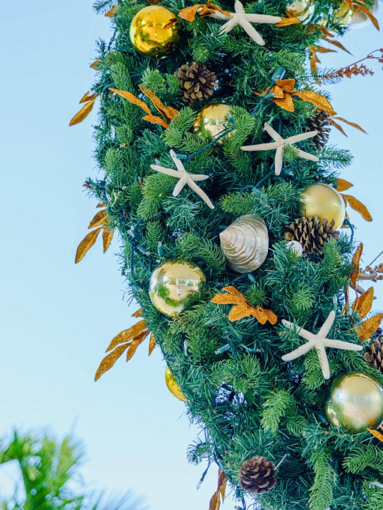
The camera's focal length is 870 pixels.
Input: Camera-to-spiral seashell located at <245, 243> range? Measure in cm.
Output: 118.3 centimeters
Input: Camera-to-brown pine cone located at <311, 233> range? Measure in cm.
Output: 122.9 centimeters
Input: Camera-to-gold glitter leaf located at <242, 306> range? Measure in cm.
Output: 116.3 centimeters
